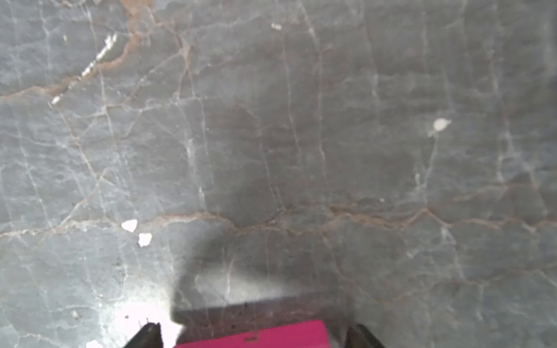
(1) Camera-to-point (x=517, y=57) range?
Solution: 84 millimetres
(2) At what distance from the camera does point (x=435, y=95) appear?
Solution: 86 millimetres
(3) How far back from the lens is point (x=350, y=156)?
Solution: 88 millimetres
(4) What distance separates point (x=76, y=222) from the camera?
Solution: 93 millimetres
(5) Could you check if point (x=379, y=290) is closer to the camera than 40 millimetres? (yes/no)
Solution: no
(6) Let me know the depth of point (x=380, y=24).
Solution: 84 millimetres
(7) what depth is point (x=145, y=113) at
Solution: 88 millimetres
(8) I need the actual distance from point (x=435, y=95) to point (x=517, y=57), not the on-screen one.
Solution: 24 millimetres
